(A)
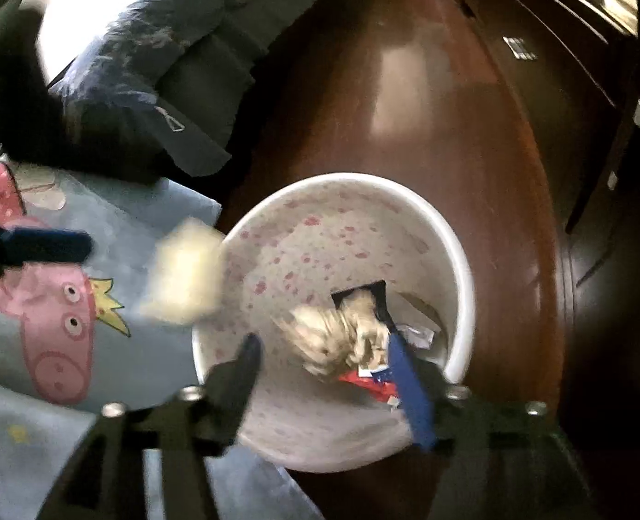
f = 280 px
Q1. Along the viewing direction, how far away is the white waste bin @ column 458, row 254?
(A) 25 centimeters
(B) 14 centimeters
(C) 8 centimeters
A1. (B) 14 centimeters

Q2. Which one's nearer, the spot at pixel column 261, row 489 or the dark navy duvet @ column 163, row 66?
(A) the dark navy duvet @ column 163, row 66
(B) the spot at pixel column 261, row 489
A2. (B) the spot at pixel column 261, row 489

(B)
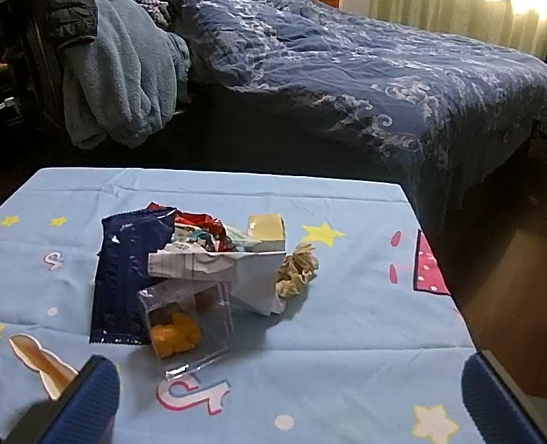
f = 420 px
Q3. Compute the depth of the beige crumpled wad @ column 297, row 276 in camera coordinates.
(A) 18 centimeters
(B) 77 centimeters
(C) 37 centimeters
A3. (C) 37 centimeters

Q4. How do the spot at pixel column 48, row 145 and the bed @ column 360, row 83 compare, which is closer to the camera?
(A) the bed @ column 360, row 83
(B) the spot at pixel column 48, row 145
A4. (A) the bed @ column 360, row 83

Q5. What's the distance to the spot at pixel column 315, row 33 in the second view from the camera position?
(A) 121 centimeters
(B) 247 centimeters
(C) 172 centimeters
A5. (A) 121 centimeters

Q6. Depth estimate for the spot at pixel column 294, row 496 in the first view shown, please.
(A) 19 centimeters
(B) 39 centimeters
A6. (A) 19 centimeters

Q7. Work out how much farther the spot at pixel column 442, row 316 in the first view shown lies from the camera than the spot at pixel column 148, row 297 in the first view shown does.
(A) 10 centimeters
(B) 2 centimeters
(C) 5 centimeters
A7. (A) 10 centimeters

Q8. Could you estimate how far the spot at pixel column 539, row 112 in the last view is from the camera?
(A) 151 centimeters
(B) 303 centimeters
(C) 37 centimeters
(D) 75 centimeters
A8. (A) 151 centimeters

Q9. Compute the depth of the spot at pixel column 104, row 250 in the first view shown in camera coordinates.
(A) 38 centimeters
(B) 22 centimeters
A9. (B) 22 centimeters

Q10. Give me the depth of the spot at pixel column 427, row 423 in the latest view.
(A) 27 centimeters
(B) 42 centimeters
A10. (A) 27 centimeters

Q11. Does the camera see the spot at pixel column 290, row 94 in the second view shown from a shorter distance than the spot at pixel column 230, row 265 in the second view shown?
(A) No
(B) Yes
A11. (A) No

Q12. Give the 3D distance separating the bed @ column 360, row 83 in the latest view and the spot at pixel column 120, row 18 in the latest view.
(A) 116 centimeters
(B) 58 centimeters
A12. (B) 58 centimeters

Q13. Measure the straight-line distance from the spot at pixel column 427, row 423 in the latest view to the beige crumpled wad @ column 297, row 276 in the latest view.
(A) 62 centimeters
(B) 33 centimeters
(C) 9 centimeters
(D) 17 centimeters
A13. (D) 17 centimeters

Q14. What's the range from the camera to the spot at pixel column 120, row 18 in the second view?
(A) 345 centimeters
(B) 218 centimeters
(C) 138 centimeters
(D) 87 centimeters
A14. (D) 87 centimeters

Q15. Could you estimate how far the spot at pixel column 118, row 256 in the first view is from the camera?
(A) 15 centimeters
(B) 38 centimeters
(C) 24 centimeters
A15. (C) 24 centimeters

